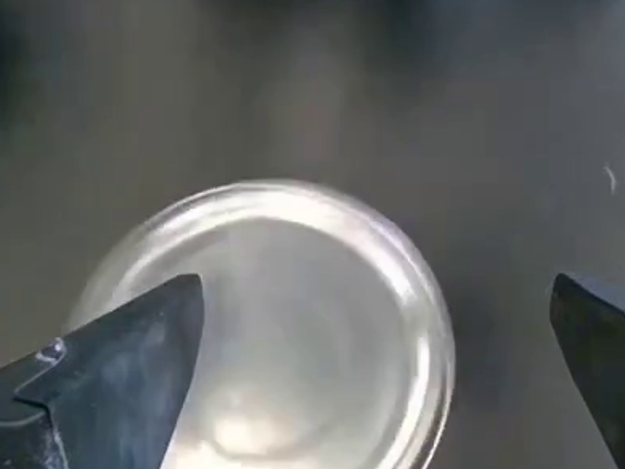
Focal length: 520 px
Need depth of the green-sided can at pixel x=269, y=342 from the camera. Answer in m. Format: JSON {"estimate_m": 0.145}
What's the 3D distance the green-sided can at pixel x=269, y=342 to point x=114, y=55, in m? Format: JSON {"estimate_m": 0.096}
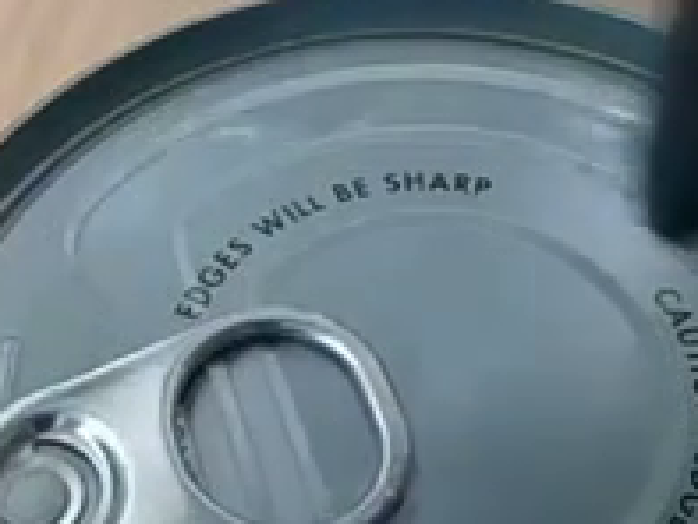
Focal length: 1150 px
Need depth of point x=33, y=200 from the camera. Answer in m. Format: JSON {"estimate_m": 0.092}
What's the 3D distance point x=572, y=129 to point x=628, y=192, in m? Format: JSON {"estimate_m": 0.007}
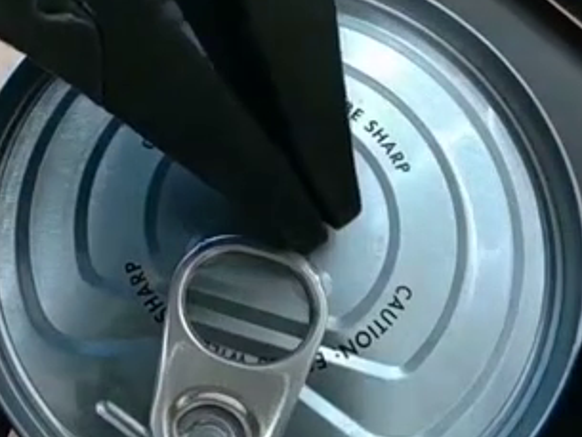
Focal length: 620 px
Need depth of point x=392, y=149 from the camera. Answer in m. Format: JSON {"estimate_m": 0.095}
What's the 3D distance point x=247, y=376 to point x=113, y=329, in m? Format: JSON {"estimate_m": 0.020}
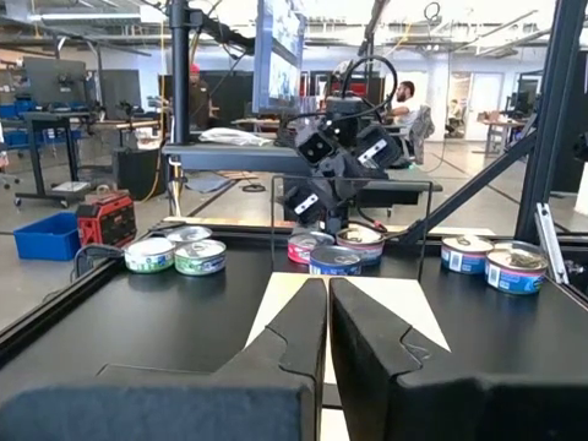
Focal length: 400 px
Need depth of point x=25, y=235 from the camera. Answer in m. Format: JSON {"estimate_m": 2.907}
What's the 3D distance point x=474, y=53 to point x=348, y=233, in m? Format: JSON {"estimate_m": 4.393}
